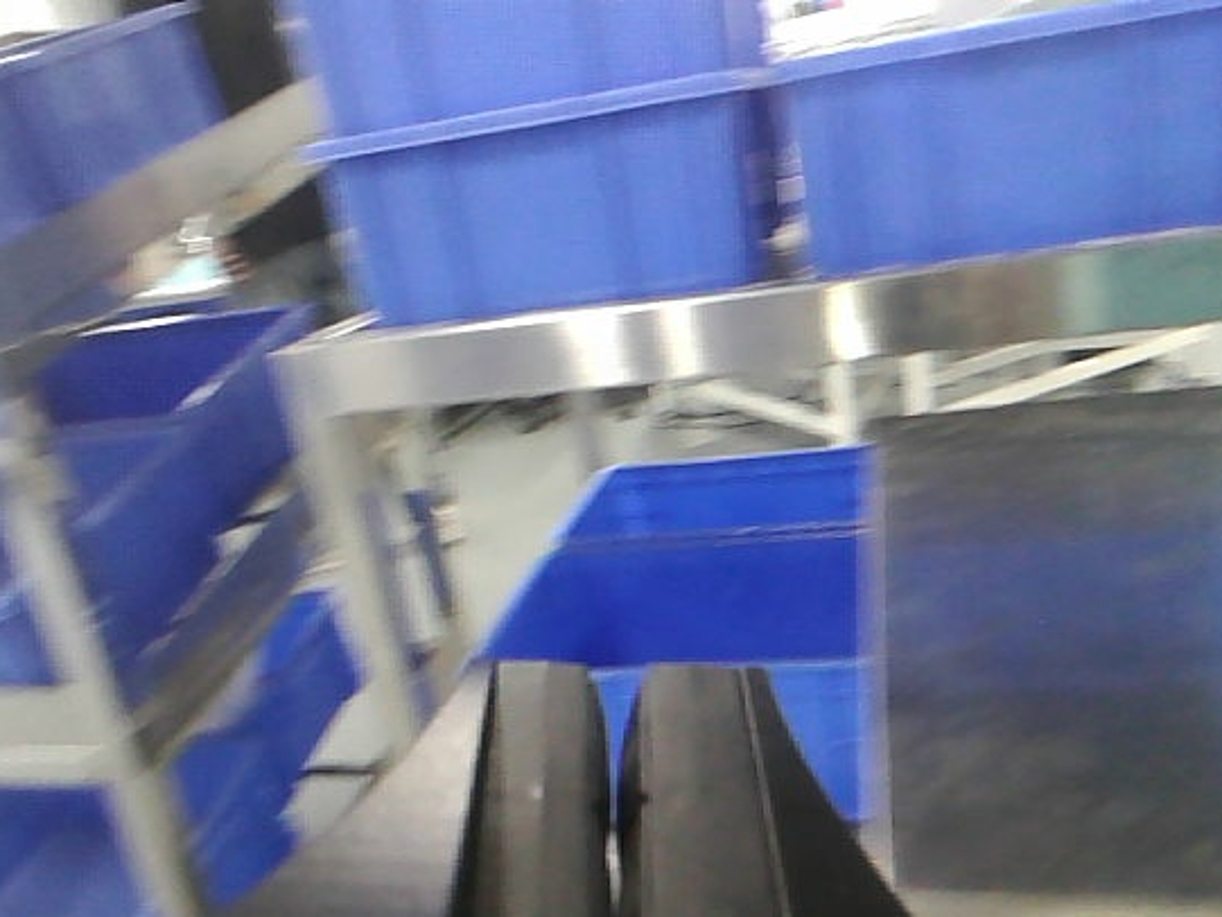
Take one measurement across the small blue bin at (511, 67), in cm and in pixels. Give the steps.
Physical span ≈ 32.8 cm
Edge pixels: (306, 67), (732, 67)
Span in the image = 732 - 306 = 426 px
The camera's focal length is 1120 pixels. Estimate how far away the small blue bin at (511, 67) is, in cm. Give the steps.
Distance from the camera = focal length × physical span / span in the image = 1120 × 32.8 / 426 = 86.2 cm
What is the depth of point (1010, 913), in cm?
36.3
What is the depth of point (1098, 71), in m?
0.77
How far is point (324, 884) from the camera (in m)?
0.08
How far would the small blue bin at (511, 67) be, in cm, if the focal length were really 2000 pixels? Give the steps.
Distance from the camera = focal length × physical span / span in the image = 2000 × 32.8 / 426 = 154.0 cm
